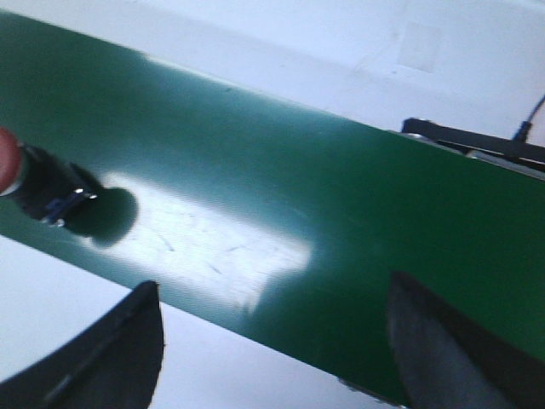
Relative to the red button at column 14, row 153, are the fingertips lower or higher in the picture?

Lower

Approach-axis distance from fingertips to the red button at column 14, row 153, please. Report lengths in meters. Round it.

About 0.11 meters

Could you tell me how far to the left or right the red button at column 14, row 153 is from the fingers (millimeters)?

132 millimeters left

